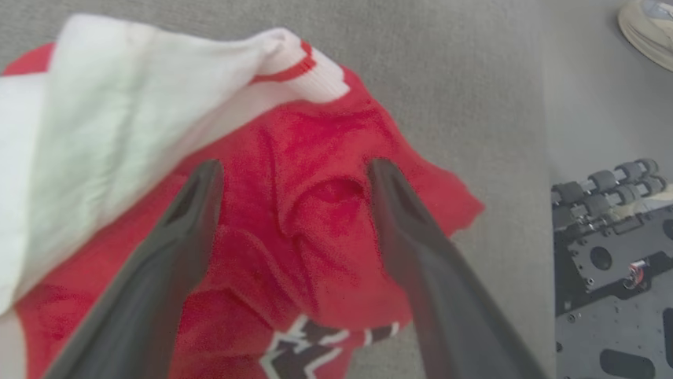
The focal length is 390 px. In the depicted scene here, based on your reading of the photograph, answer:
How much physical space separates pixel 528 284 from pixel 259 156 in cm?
15.2

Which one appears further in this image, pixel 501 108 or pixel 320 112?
pixel 501 108

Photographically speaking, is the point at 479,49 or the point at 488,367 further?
the point at 479,49

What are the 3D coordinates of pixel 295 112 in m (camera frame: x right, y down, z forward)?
(-0.015, -0.027, 0.133)

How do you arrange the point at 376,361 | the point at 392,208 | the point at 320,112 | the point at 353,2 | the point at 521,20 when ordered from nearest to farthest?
the point at 392,208
the point at 320,112
the point at 376,361
the point at 353,2
the point at 521,20

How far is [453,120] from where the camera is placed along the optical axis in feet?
0.731

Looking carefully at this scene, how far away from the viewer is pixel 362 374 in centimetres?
17.2

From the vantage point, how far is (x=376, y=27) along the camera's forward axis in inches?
9.07

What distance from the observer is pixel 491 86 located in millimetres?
236

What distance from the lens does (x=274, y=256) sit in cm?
13.0

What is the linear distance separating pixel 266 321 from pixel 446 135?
14.3cm

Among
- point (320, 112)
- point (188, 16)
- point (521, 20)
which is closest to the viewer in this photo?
point (320, 112)

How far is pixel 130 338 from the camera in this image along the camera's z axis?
0.062 meters

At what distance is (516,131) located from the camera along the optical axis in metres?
0.229

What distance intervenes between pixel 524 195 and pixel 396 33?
0.394 feet

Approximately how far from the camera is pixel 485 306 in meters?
0.069

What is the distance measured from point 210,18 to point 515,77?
0.190 metres

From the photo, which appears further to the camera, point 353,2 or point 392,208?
point 353,2

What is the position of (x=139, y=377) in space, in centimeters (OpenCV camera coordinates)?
(-3.1, 3.0, 6.2)

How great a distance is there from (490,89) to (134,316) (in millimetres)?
229

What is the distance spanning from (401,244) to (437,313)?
1.7cm

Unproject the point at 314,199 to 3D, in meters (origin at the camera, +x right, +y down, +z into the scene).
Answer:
(-0.008, 0.003, 0.128)

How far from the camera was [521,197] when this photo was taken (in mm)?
217
